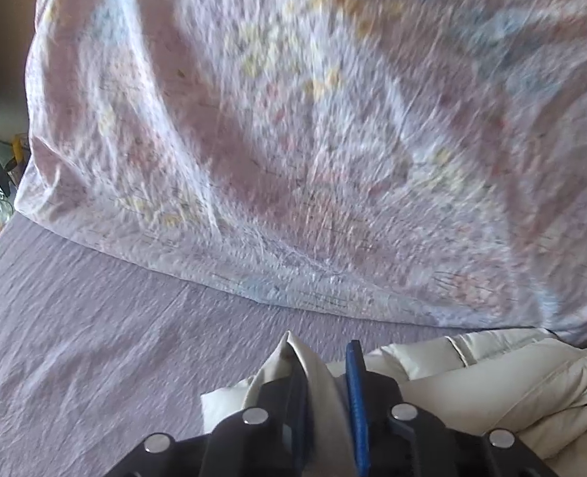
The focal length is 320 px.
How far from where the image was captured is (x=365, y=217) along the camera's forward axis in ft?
0.567

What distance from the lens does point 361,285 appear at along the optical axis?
0.200m

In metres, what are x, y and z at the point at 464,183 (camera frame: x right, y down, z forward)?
(0.079, -0.028, 0.134)

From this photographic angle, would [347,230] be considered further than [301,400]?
Yes

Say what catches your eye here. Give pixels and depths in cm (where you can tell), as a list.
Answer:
- beige jacket [562,394]
- floral duvet [328,118]: 14.3 cm

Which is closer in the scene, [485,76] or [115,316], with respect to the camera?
[485,76]

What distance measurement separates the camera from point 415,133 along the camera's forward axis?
0.426 ft

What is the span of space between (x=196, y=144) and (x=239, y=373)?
0.452 ft

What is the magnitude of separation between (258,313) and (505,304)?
0.167 meters

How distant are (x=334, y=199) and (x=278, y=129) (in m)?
0.048

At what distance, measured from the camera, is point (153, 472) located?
2.06 inches

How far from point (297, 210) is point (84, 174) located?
0.179m

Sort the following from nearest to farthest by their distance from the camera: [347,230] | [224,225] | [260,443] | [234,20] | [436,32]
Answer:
[260,443]
[436,32]
[234,20]
[347,230]
[224,225]

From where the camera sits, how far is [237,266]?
214mm

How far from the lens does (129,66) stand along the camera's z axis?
0.157 meters

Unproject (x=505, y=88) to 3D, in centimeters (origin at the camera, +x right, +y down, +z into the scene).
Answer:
(9.3, -7.2, 11.0)

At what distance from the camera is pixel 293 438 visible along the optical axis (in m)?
0.068

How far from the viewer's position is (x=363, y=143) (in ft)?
0.474
